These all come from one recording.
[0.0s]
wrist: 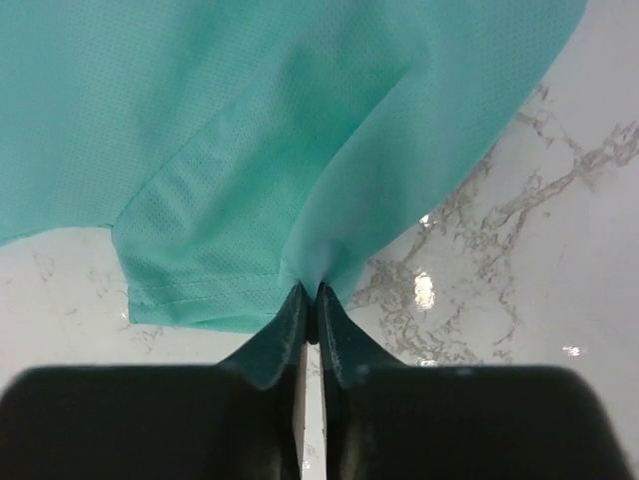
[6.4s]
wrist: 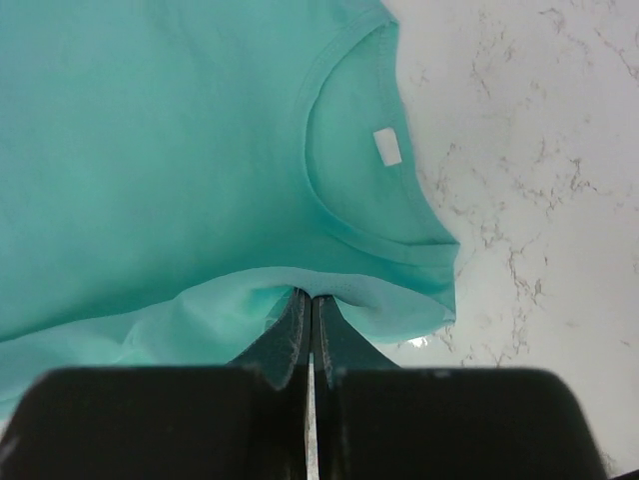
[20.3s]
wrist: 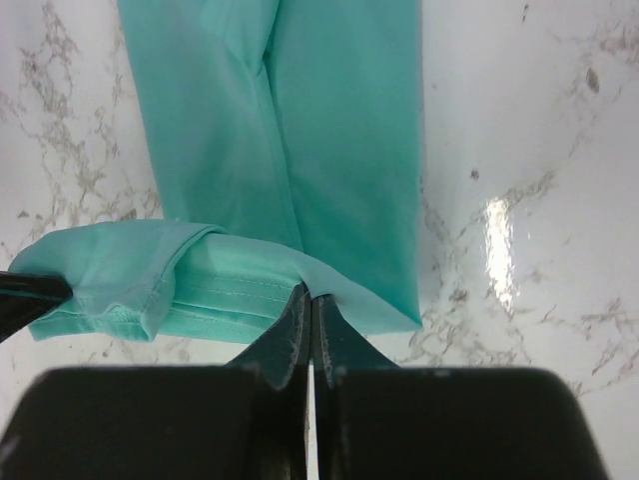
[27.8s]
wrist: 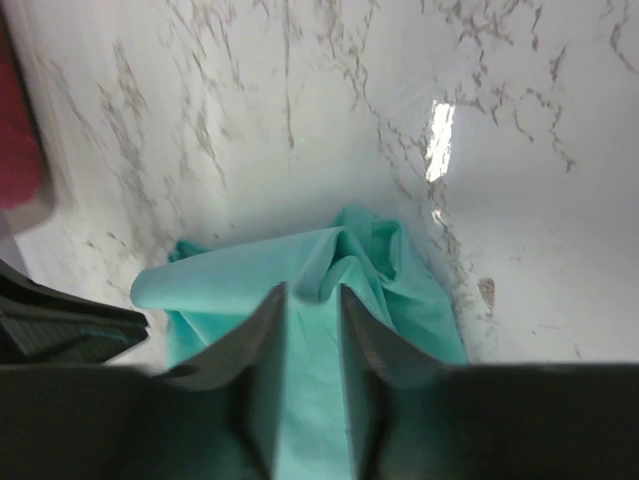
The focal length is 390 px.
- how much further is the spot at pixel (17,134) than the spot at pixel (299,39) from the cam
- 7.7 in
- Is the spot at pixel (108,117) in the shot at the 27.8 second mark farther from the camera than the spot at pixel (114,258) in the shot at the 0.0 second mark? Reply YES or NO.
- YES
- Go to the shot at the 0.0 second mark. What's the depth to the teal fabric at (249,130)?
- 5.1 in
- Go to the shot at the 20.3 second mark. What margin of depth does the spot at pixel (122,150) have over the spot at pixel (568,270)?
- 3.3 in
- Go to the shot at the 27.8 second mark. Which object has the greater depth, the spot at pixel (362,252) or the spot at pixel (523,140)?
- the spot at pixel (362,252)
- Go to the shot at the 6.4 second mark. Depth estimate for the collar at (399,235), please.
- 11.8 in
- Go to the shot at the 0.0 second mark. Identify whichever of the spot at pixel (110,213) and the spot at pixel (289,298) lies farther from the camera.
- the spot at pixel (110,213)
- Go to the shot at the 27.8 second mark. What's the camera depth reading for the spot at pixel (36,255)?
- 23.0 in
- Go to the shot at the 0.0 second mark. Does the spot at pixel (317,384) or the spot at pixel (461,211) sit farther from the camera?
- the spot at pixel (317,384)
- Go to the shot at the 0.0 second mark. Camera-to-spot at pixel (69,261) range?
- 6.5 in
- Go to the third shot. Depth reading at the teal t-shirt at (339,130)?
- 10.5 in
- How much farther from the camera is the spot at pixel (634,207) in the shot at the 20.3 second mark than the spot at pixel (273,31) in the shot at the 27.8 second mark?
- 1.6 in
